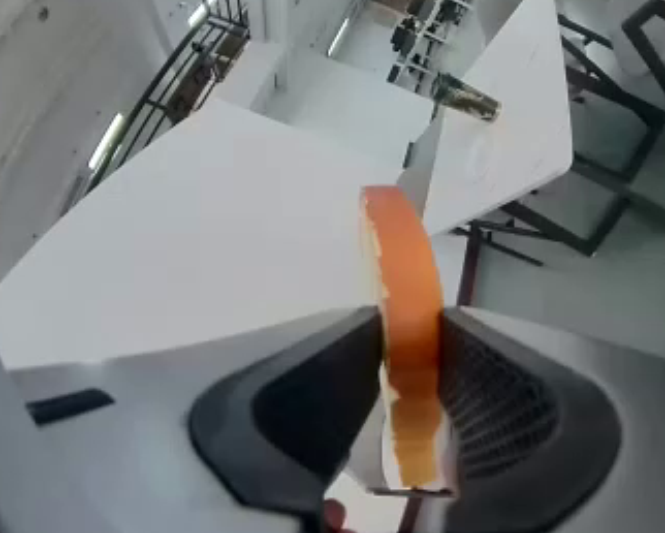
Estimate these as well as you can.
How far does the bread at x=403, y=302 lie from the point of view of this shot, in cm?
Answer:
approximately 11.0 cm
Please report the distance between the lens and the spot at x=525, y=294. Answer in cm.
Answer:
approximately 140.3 cm
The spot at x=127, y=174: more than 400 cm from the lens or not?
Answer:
no
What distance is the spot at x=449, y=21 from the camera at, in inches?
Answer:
approximately 158.6 in
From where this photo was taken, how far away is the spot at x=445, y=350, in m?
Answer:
approximately 0.109 m
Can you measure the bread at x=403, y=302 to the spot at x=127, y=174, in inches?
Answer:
approximately 83.8 in
